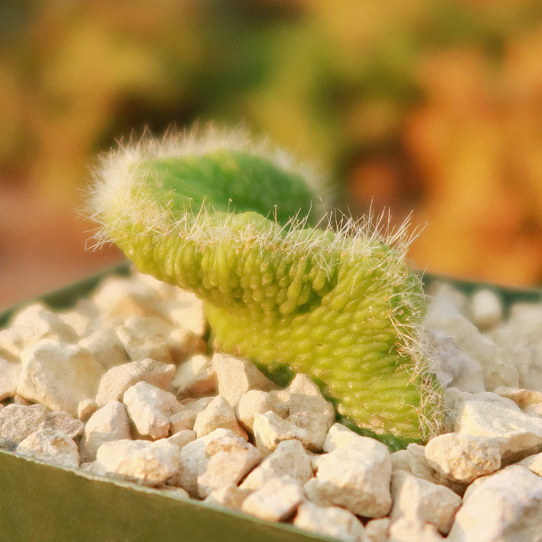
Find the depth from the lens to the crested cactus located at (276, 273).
Around 11 centimetres.

